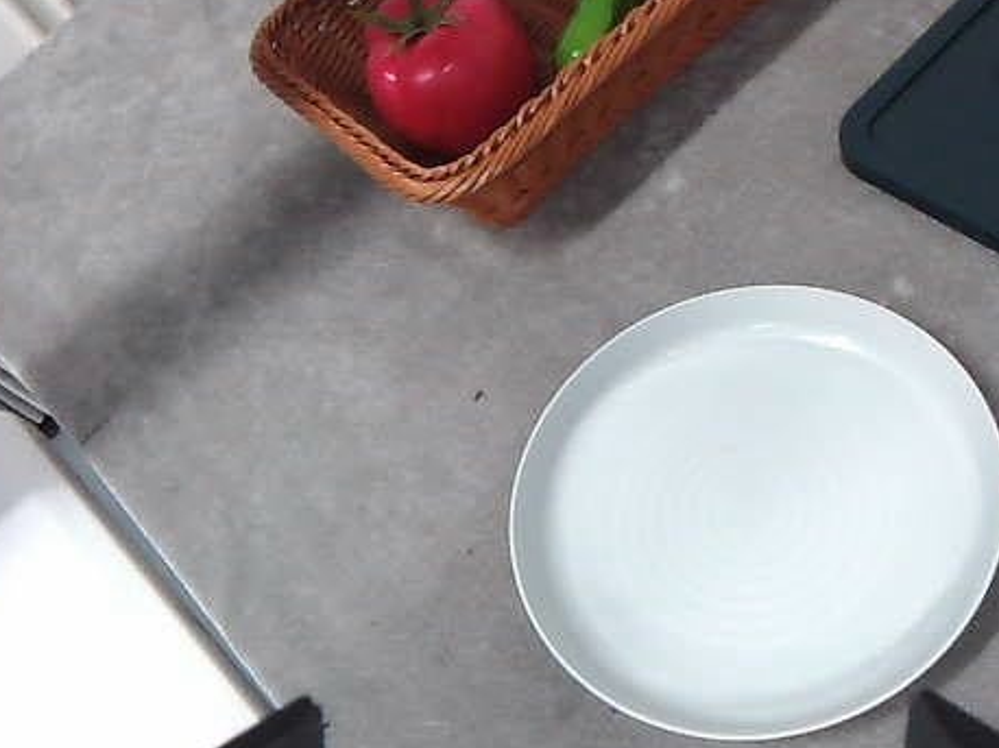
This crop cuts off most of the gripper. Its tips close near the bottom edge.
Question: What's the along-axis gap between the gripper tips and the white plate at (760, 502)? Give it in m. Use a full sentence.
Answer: Along where the gripper points, the separation between its tips and the white plate at (760, 502) is 0.248 metres.

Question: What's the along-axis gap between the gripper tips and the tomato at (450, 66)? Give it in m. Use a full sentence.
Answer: Along where the gripper points, the separation between its tips and the tomato at (450, 66) is 0.382 metres.

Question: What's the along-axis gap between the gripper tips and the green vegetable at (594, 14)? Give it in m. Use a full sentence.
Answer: Along where the gripper points, the separation between its tips and the green vegetable at (594, 14) is 0.415 metres.

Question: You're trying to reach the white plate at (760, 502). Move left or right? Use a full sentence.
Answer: In the photo, the white plate at (760, 502) is found to the right of the gripper.

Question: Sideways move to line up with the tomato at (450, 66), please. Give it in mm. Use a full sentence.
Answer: The left/right displacement of the tomato at (450, 66) relative to the tool tip is 75 millimetres to the left.

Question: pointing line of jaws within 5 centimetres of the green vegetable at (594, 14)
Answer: no

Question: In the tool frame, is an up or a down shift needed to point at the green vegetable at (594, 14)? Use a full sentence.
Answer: In the gripper frame, pointing straight at the green vegetable at (594, 14) requires the gripper to move up.

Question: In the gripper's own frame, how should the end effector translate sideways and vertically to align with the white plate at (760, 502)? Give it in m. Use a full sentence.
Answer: The alignment correction needed for the white plate at (760, 502) in the tool frame is 0.056 metres to the right and 0.070 metres down.

